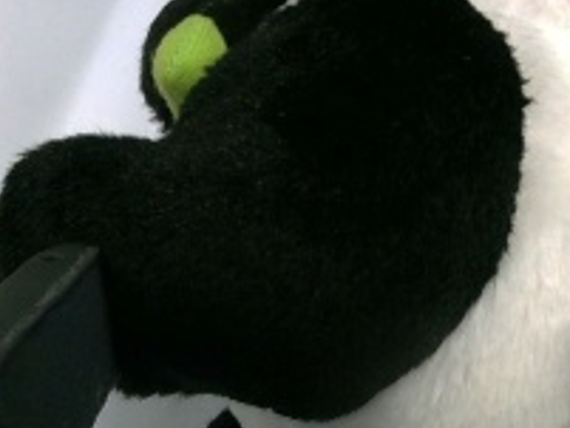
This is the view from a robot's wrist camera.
1. Is the surface at (4, 372) further away from the camera than the surface at (253, 94)? Answer yes or no.
no
2. Q: distance between the surface at (146, 214) and the surface at (253, 94)? Give it in centimeters. A rough figure will do.
My estimate is 3 centimeters.
3. i need the depth for the surface at (543, 361)
Give it in centimeters. A rough figure will do.
About 9 centimeters.
